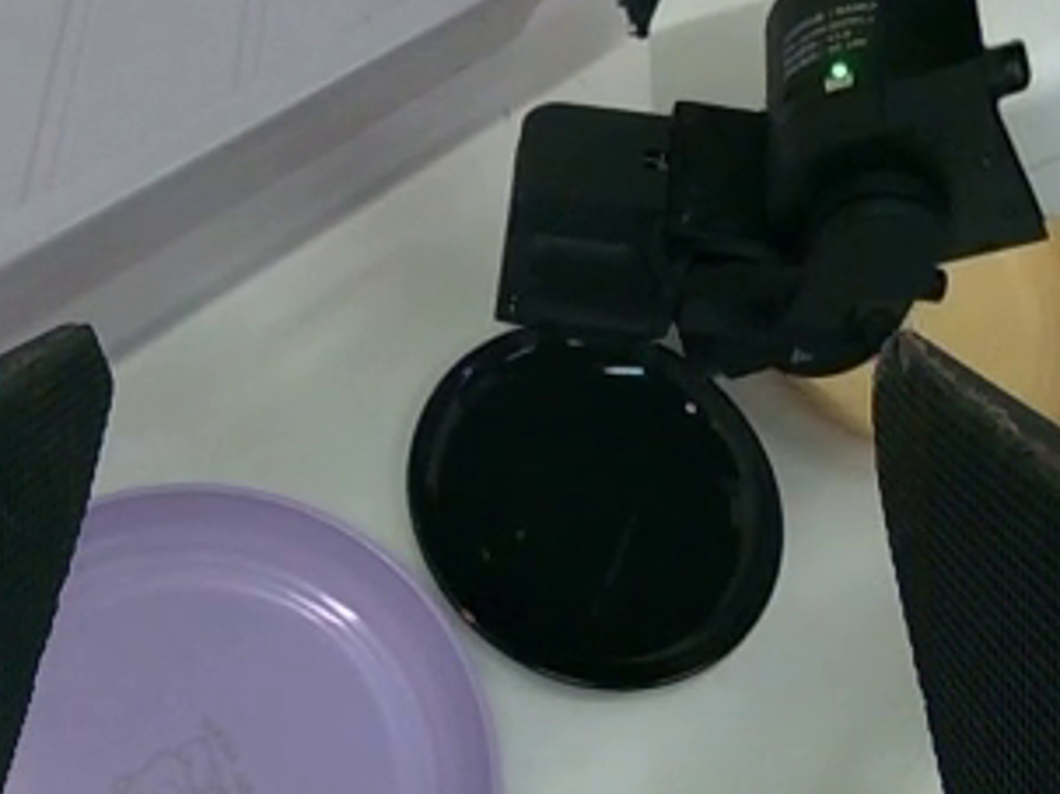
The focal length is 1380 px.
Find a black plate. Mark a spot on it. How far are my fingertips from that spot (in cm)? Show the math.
Where the fingertips would meet: at (479, 352), depth: about 14.9 cm
Black plate: at (592, 491), depth: about 53.2 cm
Ahead = object depth - fingertip depth = 53.2 - 14.9 = 38.3 cm
Right of the fingertips: about 2.8 cm
Down from the fingertips: about 9.7 cm
Straight-line distance = sqrt(ahead^2 + right^2 + down^2) = sqrt(38.3^2 + 2.8^2 + 9.7^2) = 39.6 cm
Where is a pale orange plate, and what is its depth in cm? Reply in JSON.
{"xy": [1019, 316], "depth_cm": 64.6}
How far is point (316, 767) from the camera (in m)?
0.449
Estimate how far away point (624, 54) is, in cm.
69.2
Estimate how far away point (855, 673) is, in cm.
52.7
